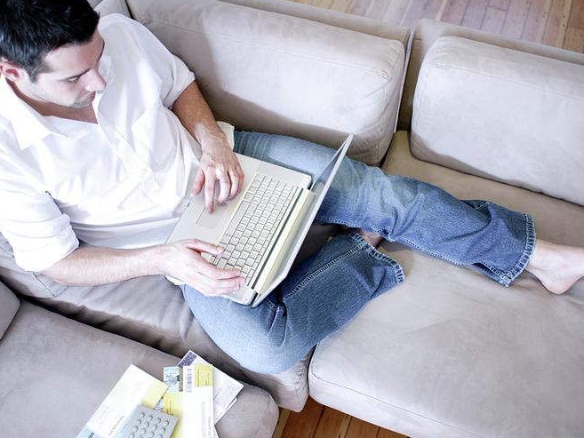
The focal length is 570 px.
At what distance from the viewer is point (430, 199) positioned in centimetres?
135

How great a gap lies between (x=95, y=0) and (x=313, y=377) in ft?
3.79

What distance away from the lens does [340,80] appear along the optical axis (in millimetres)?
1402

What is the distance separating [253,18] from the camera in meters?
1.45

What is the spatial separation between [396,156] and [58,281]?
0.92 meters

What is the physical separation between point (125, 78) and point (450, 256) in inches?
33.7

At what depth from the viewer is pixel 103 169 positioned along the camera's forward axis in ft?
4.15

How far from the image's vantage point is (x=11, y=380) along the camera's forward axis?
1306 millimetres

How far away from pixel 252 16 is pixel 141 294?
752 millimetres

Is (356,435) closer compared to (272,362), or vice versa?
(272,362)

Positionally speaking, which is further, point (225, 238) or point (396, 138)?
point (396, 138)

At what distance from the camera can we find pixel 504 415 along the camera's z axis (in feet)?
3.91

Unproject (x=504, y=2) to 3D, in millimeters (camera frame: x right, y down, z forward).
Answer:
(886, -905, 2333)

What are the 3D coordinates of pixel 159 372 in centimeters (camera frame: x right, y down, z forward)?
(-30, 35, 131)

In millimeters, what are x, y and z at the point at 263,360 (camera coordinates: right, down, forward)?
(-62, 310, 1259)

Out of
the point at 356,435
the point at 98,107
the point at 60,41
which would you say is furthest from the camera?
the point at 356,435

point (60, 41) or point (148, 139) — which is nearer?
point (60, 41)

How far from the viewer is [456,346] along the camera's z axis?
1265 millimetres

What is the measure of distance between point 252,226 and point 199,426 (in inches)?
17.4

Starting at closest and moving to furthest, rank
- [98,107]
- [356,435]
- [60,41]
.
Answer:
1. [60,41]
2. [98,107]
3. [356,435]

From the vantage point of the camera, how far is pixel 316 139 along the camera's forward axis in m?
1.55

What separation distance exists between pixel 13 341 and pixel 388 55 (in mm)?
1117

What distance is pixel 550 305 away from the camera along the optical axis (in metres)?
1.30
